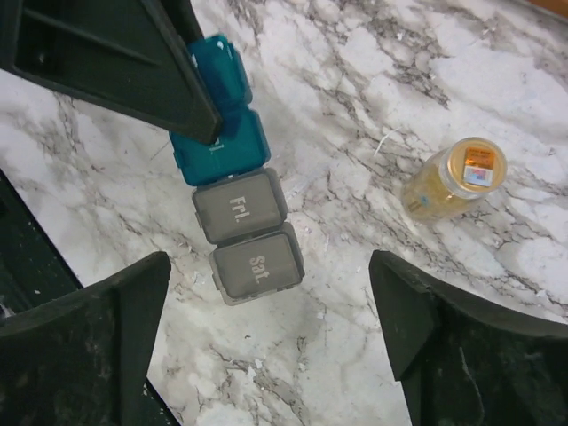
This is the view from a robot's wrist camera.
The range from the camera to point column 305, row 334 is 30 cm.
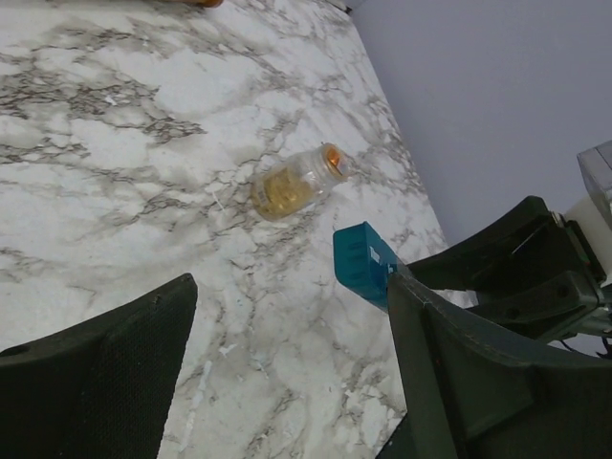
The range from the camera to point column 190, row 18 is 41 cm.
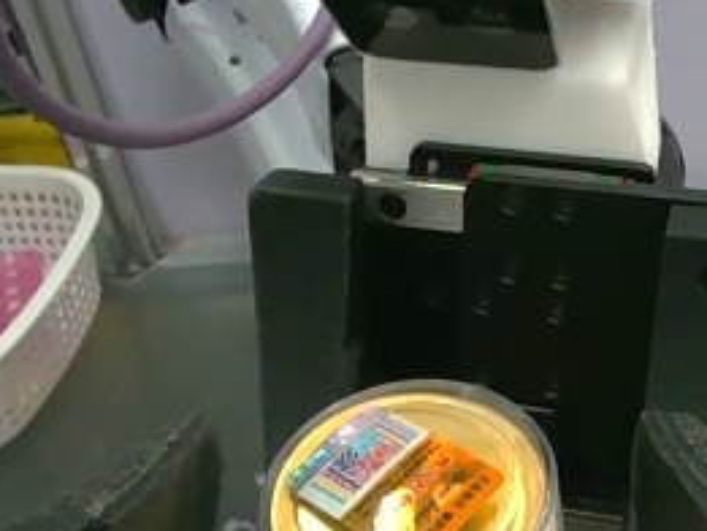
The range from the camera to point column 518, row 66 is 20 cm.
